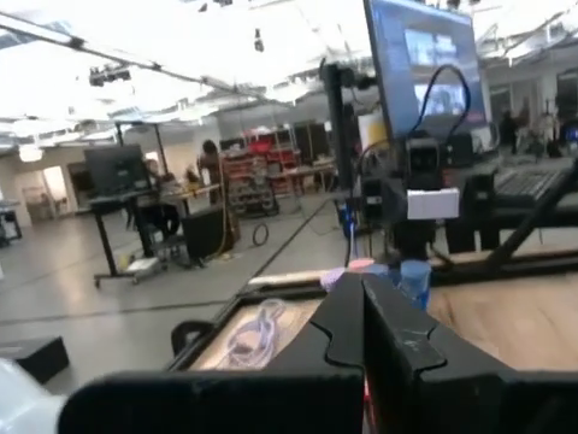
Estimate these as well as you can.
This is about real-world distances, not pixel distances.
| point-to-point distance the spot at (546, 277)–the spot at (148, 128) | 5.82 meters |
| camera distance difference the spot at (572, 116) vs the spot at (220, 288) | 0.90 meters |
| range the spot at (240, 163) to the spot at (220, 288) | 2.63 meters |
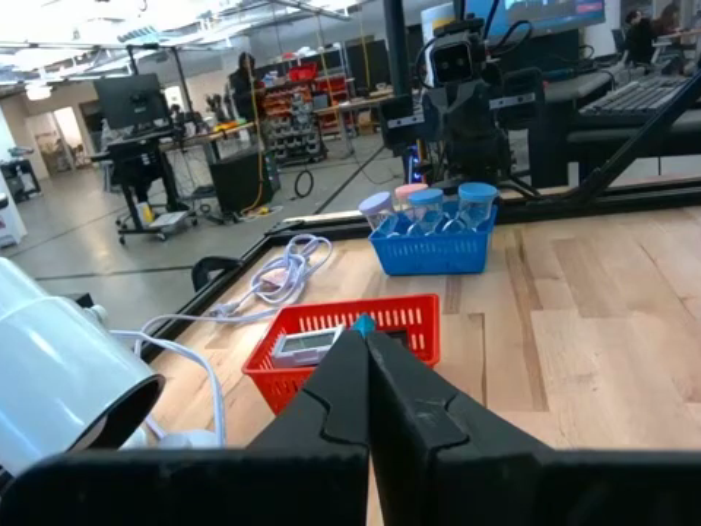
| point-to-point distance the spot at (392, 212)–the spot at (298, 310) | 0.22 meters |
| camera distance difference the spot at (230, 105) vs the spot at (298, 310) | 4.48 meters |
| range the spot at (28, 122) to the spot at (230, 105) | 2.25 meters |
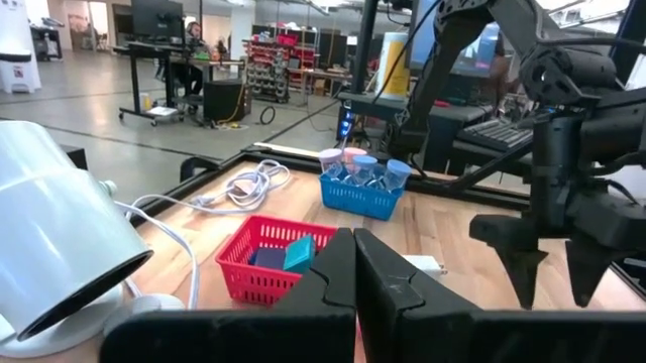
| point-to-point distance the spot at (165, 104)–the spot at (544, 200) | 4.66 meters |
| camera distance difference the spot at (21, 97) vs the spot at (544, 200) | 3.95 meters |
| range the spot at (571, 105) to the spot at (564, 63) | 0.05 meters |
